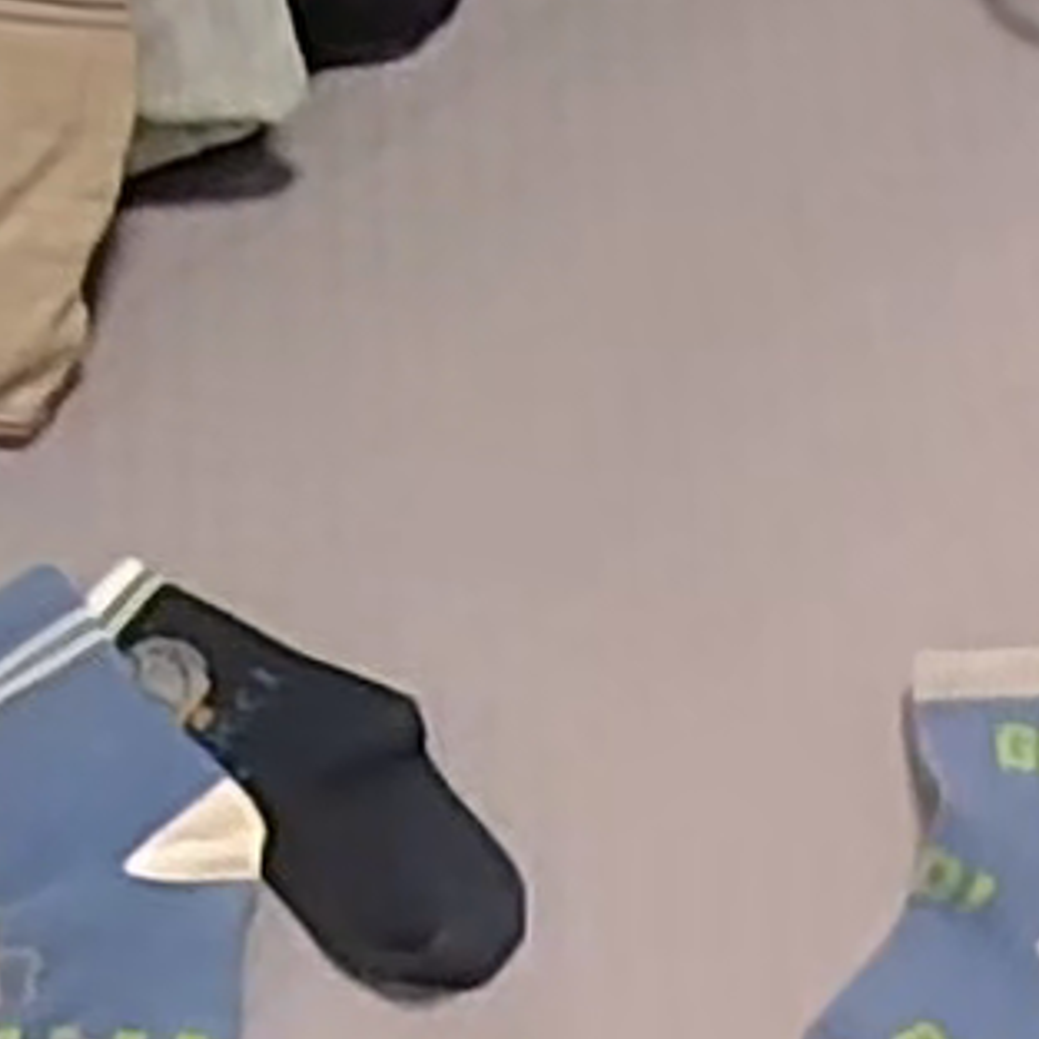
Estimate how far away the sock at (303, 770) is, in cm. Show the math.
Endpoints: (142, 567), (412, 1002)
True size ≈ 14.2 cm
Size in pixels = √((412 − 142)² + (1002 − 567)²) = 512 px
Focal length ≈ 2370 px
Depth = focal length × true size ÷ size in pixels = 2370 × 14.2 ÷ 512 = 65.7 cm
